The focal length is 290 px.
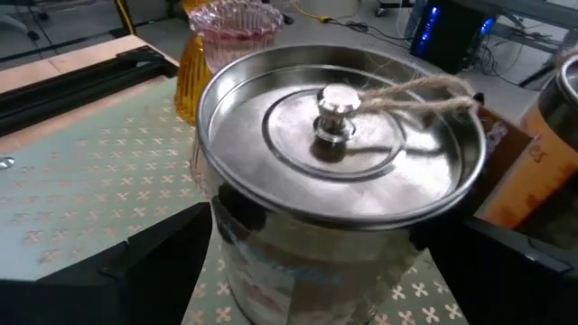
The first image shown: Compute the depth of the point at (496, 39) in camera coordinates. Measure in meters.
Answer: 2.57
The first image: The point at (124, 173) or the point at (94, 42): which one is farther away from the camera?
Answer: point at (94, 42)
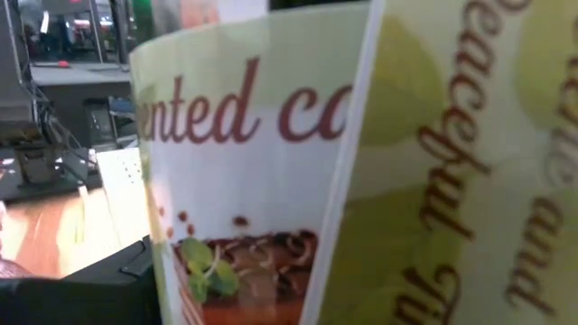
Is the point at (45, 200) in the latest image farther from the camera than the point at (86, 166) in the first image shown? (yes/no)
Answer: Yes.
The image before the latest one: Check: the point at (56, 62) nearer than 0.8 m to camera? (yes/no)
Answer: Yes.
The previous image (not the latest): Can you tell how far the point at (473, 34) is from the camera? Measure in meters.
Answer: 2.13
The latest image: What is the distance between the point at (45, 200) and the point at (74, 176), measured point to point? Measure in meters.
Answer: 0.06
